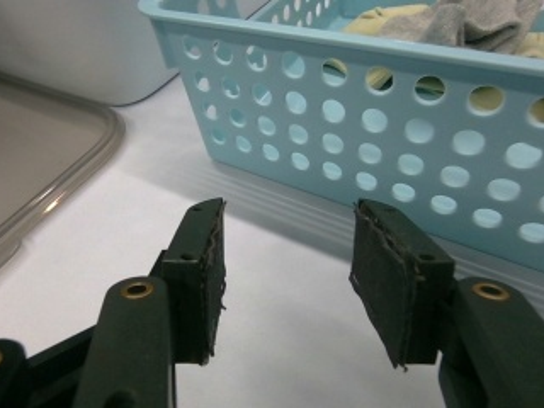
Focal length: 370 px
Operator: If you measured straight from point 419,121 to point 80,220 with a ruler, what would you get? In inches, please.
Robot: ~6.2 in
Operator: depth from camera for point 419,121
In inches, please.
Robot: ~4.7 in
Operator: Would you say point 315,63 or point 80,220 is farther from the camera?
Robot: Point 80,220
